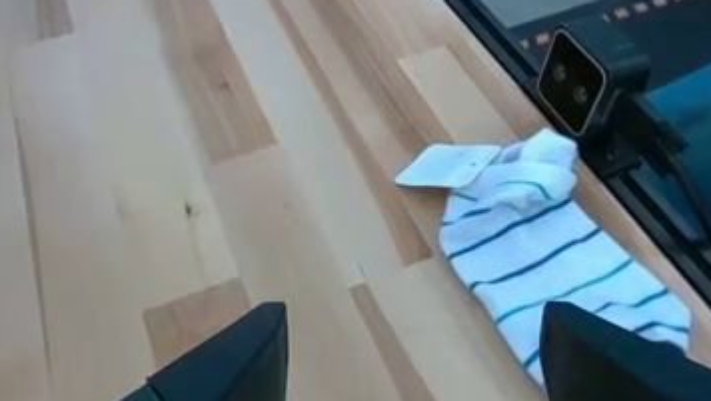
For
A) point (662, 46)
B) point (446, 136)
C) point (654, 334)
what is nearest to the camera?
point (654, 334)

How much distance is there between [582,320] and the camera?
0.312 ft

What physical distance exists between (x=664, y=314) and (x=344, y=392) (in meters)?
0.132

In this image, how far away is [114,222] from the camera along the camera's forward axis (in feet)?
1.031

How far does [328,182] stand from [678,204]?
16.9 cm

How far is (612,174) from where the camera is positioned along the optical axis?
0.320m

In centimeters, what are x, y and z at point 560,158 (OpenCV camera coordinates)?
(9.1, -1.9, 29.0)

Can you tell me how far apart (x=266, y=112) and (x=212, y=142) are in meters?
0.035

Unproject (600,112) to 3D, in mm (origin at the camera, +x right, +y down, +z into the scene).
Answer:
(117, -42, 311)

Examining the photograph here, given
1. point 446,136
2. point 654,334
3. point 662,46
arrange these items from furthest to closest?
point 662,46 → point 446,136 → point 654,334

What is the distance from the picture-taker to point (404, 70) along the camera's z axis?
1.240 feet

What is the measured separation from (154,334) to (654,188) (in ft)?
0.799

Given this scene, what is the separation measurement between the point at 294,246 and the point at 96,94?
16.3cm

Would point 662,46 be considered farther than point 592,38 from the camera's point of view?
Yes

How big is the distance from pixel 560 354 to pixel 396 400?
16.8 cm

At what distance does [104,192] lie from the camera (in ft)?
1.071

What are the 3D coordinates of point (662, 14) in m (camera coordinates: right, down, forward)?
(0.798, -0.482, 1.695)

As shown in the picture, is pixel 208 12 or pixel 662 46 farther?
pixel 662 46

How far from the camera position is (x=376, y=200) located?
12.48 inches

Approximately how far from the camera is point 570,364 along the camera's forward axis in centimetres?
9.1

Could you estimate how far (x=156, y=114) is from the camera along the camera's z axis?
36.1 cm

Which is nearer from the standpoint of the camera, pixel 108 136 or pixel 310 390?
pixel 310 390

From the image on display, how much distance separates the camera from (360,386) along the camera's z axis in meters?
0.256
